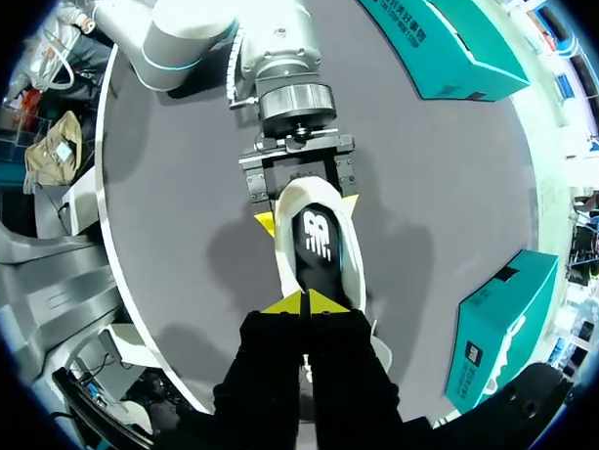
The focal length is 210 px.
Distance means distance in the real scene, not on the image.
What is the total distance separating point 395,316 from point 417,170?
24.2 centimetres

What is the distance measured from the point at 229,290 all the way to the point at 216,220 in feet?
0.340

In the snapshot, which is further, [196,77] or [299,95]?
[196,77]

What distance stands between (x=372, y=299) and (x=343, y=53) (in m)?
0.414

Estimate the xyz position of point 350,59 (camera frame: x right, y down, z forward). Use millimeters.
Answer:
(84, -280, 261)

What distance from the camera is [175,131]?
0.862 feet

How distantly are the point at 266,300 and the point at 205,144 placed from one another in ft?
0.810

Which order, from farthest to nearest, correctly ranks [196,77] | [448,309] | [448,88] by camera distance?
[448,309] > [196,77] > [448,88]

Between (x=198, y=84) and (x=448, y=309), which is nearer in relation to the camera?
(x=198, y=84)

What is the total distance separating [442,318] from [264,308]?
1.102 ft

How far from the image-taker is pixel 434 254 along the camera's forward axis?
29.3 cm

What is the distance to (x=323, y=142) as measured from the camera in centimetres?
20.9

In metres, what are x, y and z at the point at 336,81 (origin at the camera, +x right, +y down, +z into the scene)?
(0.057, -0.223, 0.265)

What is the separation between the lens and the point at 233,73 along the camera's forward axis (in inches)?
7.22

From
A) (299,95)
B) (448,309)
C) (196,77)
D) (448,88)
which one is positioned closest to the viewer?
(299,95)

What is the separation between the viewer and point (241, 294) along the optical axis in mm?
287

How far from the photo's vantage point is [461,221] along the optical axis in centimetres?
29.0

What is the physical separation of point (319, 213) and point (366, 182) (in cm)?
9.8

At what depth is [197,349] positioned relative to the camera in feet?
0.968

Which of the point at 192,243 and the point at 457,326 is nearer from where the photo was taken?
the point at 192,243

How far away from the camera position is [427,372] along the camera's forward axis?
0.319 m

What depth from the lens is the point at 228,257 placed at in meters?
0.282

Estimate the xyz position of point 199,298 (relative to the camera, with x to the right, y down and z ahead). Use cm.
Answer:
(-15.7, 11.7, 28.6)
